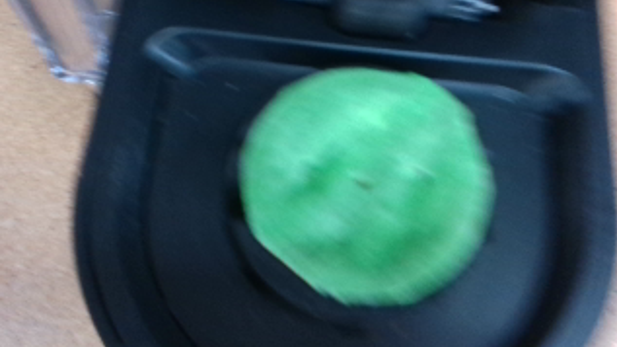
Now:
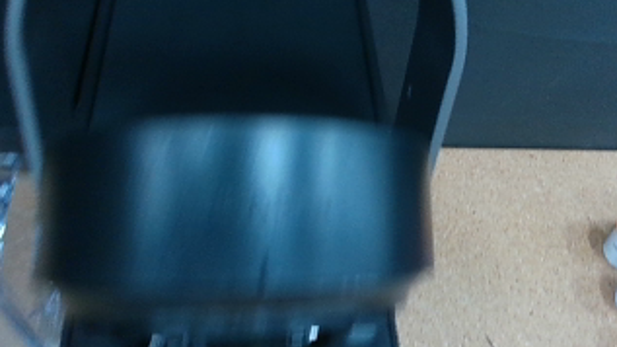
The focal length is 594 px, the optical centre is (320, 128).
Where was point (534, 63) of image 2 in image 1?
out of view
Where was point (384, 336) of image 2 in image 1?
[580, 29]
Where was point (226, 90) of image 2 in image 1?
out of view
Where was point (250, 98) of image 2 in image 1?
out of view
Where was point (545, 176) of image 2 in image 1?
out of view
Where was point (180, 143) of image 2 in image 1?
out of view
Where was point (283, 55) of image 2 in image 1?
out of view
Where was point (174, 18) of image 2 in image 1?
out of view
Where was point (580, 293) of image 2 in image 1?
out of view
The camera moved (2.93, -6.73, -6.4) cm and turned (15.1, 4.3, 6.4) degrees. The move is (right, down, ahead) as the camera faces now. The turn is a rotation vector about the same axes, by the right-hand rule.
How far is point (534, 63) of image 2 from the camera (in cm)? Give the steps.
Match in image 1: out of view, so can't triangulate
Estimated depth ≈ 50.4 cm
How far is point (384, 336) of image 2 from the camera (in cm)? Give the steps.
Match in image 1: (580, 29)
Lens distortion: small
With the camera's turn undone = (580, 29) rotated by (-15.1, -4.3, -6.4) degrees = (522, 162)
Parallax in y = 162 − 336 = -174 px
Pixels from centre = 162 − 128 = 34 px
Depth = (focal length × move down − pixels from centre × move ahead) ÷ parallax = (594 × (-6.73) − 34 × (-6.4)) ÷ (-174) = (-3997.62 − (-217.6)) ÷ (-174) = -3780.02 ÷ (-174) = 21.7 cm
